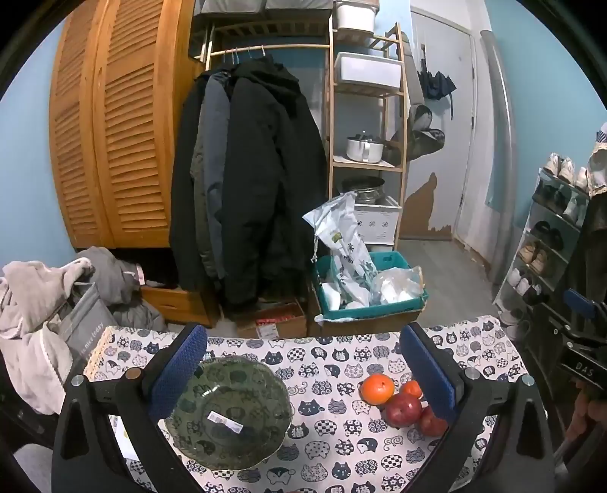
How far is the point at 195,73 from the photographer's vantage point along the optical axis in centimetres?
57.4

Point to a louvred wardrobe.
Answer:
(110, 132)

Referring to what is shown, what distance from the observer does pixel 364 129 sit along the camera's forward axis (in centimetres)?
97.2

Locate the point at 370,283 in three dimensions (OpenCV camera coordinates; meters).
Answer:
(0.216, 0.087, 0.713)

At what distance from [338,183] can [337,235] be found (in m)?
0.47

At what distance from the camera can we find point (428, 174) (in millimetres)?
1526

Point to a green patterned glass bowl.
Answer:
(230, 412)

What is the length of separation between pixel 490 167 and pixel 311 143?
152.9 cm

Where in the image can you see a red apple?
[403,410]

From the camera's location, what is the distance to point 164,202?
26.28 inches

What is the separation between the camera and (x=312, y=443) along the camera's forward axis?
301 millimetres

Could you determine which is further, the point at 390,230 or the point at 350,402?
the point at 390,230

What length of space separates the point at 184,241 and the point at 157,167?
26.5 centimetres

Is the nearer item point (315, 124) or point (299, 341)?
point (299, 341)

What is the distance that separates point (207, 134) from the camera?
0.54 m

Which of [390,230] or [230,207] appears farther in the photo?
[390,230]

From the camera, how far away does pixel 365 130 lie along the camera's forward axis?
3.196 feet

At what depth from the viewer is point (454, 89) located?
99.9cm

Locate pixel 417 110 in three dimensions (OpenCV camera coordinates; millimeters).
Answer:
(466, -584, 718)

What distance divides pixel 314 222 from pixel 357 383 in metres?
0.41
